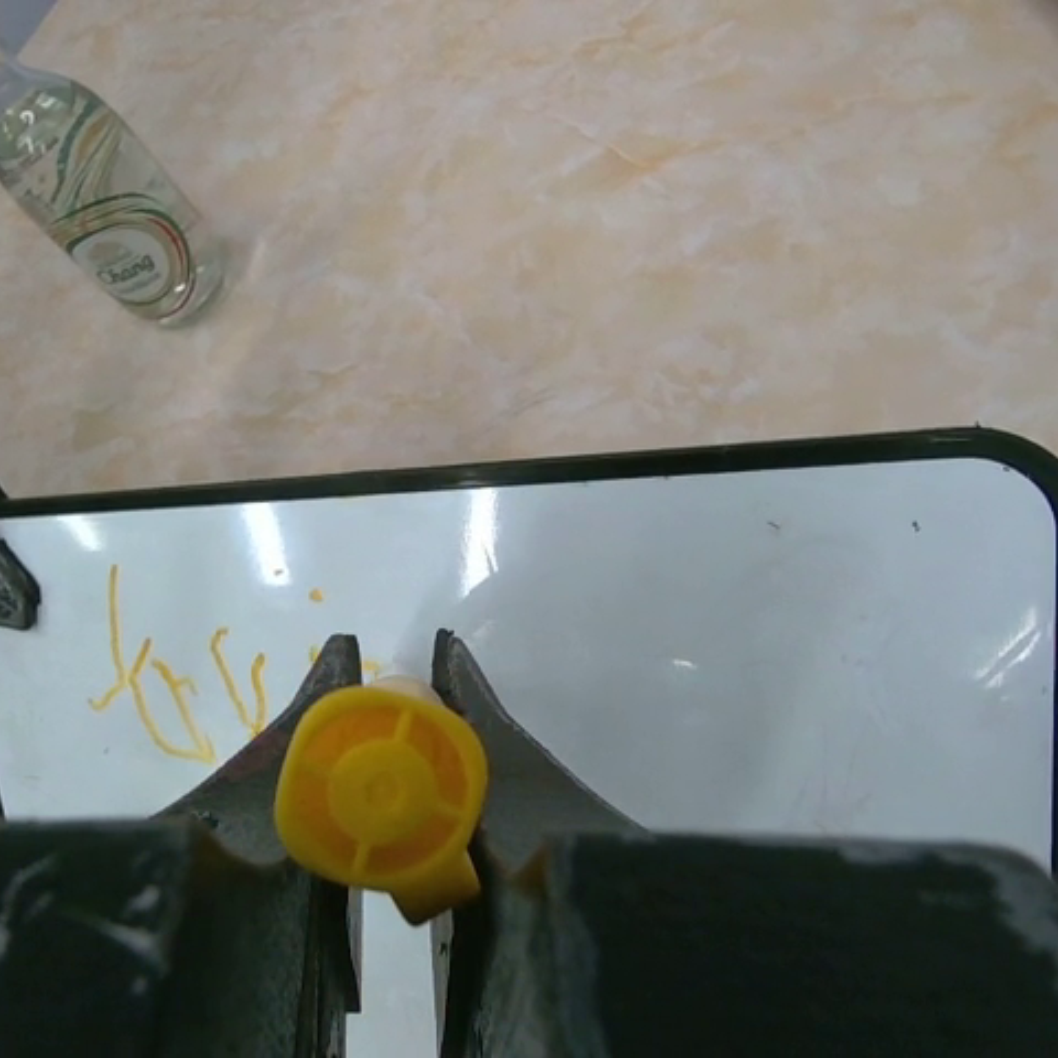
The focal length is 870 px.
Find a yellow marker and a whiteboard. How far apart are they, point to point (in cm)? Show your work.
Yellow marker: pixel (380, 792), depth ≈ 8.1 cm
Whiteboard: pixel (787, 649), depth ≈ 18.1 cm
Difference across the image ≈ 8.0 cm
Depth difference = 18.1 − 8.1 = 10.0 cm
Distance = √(difference across the image² + depth difference²) = √(8.0² + 10.0²) = 12.8 cm
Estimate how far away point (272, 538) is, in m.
0.22
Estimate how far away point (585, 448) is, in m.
0.36
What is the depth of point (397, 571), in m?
0.21
